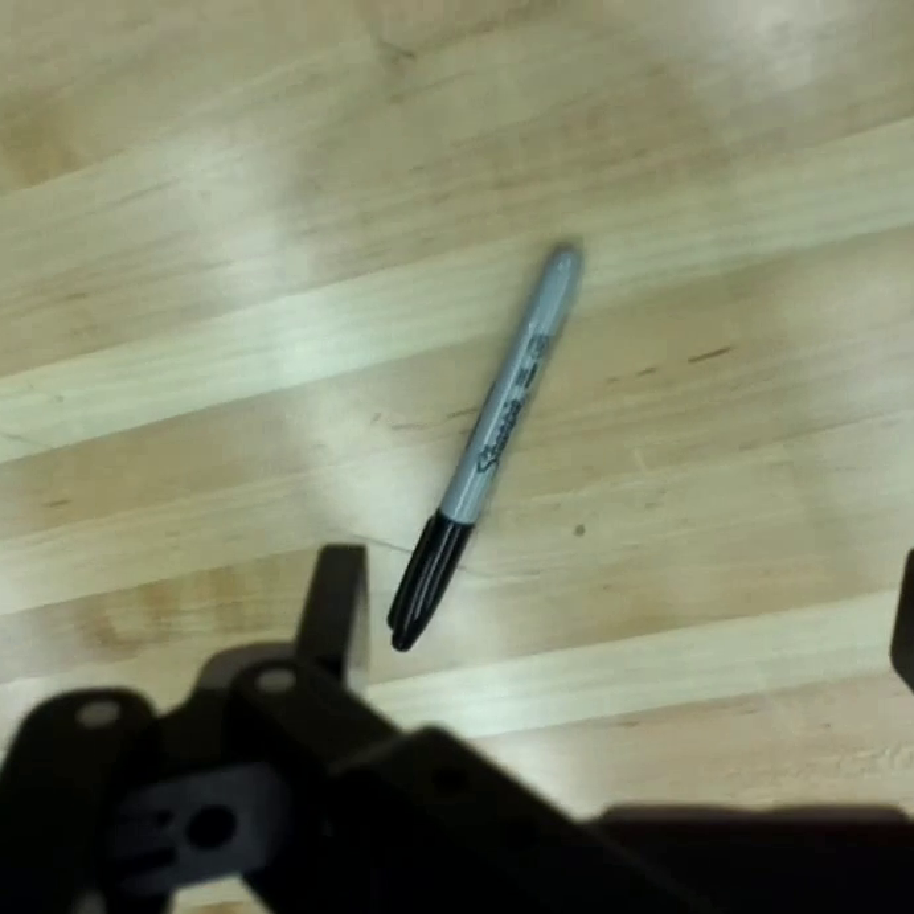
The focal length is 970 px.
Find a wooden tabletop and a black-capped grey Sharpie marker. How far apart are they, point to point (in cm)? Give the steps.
Wooden tabletop: pixel (867, 437), depth ≈ 27.1 cm
Black-capped grey Sharpie marker: pixel (488, 442), depth ≈ 28.2 cm
Gap in the image plane ≈ 10.5 cm
Depth gap = 28.2 - 27.1 = 1.1 cm
Distance = √(gap in the image plane² + depth gap²) = √(10.5² + 1.1²) = 10.6 cm
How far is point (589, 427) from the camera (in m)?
0.282
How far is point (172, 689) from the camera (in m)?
0.332
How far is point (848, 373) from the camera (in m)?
0.267
